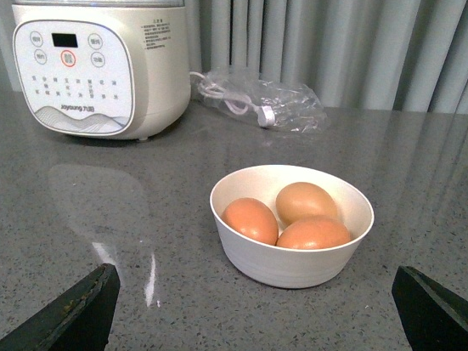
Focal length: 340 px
- Q: lateral offset of the white bowl seen at (x=290, y=268) from the end effector's fingertips. Measure in mm. No need to be exact.
- It's 35 millimeters right.
- Ignoring left-right and up-down, how far ahead of the fingers along the tool axis is the white bowl seen at (x=290, y=268)? Measure in mm. No need to be exact.
- The white bowl seen at (x=290, y=268): 88 millimeters.
